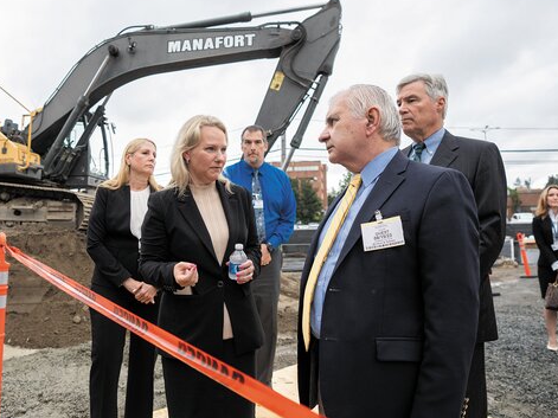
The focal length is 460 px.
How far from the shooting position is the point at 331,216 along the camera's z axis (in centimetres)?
178

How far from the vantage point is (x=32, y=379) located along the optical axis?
467 centimetres

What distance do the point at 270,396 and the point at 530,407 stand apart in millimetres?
3895

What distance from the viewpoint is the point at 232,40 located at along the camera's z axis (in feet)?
28.0

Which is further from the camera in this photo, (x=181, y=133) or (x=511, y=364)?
(x=511, y=364)

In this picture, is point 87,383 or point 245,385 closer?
point 245,385

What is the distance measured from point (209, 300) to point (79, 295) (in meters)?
1.03

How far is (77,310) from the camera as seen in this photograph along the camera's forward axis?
670 cm

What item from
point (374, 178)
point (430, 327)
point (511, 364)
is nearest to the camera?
point (430, 327)

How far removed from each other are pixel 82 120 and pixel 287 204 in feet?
26.0

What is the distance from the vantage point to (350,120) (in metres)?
1.56

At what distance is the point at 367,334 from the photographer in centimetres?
139

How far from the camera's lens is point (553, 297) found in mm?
5634

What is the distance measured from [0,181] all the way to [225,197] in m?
9.24

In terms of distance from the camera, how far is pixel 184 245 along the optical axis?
2.14m

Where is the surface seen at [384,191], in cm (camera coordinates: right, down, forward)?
(31, -6, 150)

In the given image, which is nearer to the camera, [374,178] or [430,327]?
[430,327]

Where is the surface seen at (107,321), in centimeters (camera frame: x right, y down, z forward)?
(-109, 71, 282)

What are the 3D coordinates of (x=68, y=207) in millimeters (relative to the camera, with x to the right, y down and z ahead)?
(-4532, -21, 9369)

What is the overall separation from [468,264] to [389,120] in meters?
0.52

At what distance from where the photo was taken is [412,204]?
4.67 ft

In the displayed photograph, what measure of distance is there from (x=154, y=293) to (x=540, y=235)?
491 cm

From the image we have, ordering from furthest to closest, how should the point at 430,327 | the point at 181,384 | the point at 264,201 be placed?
the point at 264,201 > the point at 181,384 > the point at 430,327
